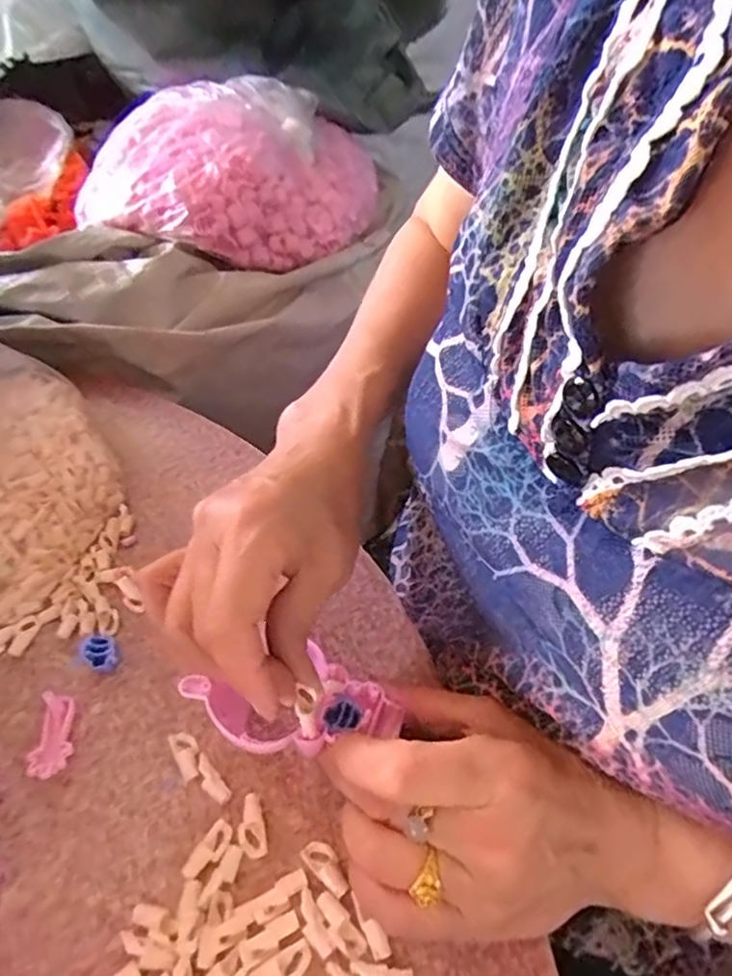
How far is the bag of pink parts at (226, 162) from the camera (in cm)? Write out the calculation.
Edge pixels: (101, 145), (378, 216)
Real span ≈ 29.0 cm
Apparent span = sqrt((378 - 101)^2 + (216 - 145)^2) = 286 px
Focal length ≈ 580 px
Distance = focal length * real span / apparent span = 580 * 29.0 / 286 = 58.8 cm
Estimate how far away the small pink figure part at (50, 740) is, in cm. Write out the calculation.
Edge pixels: (65, 695), (42, 779)
Real span ≈ 4.3 cm
Apparent span = sqrt((65 - 42)^2 + (779 - 695)^2) = 87 px
Distance = focal length * real span / apparent span = 580 * 4.3 / 87 = 28.7 cm
